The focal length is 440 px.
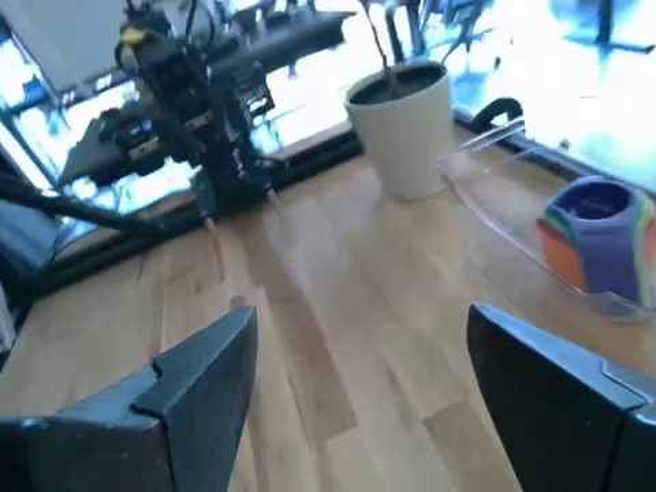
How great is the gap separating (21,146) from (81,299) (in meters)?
3.343

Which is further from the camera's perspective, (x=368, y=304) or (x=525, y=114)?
(x=525, y=114)

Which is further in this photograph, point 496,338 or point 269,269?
point 269,269

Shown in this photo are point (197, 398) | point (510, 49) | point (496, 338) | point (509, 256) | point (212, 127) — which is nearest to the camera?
point (197, 398)

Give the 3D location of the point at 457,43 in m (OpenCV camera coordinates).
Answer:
(1.019, -1.601, 3.492)

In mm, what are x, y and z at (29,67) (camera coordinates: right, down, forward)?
(-2134, -1274, 3121)

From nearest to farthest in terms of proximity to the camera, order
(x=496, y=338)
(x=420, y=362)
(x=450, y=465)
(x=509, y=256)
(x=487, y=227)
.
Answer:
(x=496, y=338), (x=450, y=465), (x=420, y=362), (x=509, y=256), (x=487, y=227)

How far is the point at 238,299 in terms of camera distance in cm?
52.5

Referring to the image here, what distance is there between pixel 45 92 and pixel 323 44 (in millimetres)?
3047

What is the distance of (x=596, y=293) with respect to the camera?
0.344 meters

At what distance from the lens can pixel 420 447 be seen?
1.037ft

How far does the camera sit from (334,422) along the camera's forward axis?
0.355m

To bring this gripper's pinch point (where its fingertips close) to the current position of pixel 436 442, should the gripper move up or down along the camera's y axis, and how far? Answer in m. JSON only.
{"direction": "down", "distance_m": 0.121}

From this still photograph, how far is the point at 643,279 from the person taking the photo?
323mm

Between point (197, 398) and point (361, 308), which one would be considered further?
point (361, 308)

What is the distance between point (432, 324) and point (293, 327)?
0.143 m

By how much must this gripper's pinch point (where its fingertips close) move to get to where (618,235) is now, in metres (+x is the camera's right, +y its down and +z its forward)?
(0.196, -0.026, 0.204)

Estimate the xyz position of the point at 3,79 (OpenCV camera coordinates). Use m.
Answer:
(-2.315, -1.183, 3.112)

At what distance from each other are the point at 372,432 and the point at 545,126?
1.566 feet

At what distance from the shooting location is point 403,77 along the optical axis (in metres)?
0.568

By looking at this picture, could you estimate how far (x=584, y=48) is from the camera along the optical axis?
3256 mm

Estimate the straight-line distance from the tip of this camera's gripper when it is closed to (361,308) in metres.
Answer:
0.342

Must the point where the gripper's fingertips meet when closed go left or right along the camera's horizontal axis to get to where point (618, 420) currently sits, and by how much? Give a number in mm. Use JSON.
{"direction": "right", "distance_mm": 29}

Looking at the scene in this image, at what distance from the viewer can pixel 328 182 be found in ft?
2.268

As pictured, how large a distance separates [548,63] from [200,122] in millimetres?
3467

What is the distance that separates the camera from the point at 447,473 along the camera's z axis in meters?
0.296

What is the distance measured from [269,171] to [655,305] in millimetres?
544
